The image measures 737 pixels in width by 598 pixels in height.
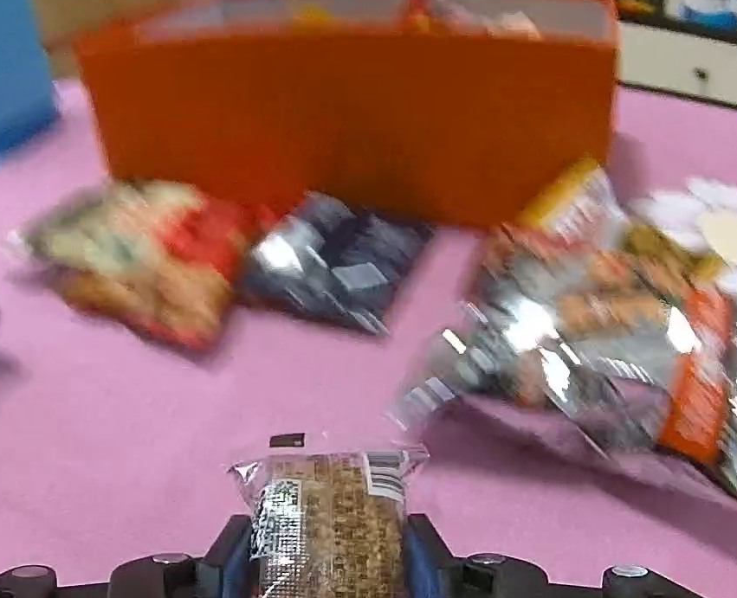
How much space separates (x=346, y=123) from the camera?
0.978 feet

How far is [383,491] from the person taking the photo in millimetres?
129

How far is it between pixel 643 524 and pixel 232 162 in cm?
26.1

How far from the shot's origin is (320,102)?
0.30 meters

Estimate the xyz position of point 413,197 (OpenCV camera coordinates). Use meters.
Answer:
(0.022, -0.049, 0.312)

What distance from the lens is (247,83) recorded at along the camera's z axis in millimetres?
300

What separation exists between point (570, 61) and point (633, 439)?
6.23 inches

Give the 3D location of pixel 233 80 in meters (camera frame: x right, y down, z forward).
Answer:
(-0.064, -0.109, 0.301)

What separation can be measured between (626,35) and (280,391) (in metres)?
1.44

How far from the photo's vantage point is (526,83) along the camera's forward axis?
0.26m

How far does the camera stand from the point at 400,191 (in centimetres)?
31.3

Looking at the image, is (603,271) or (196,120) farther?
(196,120)

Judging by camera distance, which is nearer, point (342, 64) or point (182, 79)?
point (342, 64)

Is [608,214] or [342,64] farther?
[342,64]

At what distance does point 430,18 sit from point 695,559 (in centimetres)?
28.0

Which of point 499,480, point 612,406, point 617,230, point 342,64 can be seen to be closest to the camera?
point 612,406

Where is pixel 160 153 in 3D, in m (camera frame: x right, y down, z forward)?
(-0.115, -0.084, 0.344)

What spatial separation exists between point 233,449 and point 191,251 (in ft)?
0.32

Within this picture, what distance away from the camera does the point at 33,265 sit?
1.067 feet

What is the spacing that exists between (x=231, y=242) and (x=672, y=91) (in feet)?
4.70

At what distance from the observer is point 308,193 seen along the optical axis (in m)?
0.33

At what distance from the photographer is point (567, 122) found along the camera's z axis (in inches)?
10.36

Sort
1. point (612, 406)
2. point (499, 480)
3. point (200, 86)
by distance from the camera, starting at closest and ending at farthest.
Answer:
point (612, 406) → point (499, 480) → point (200, 86)
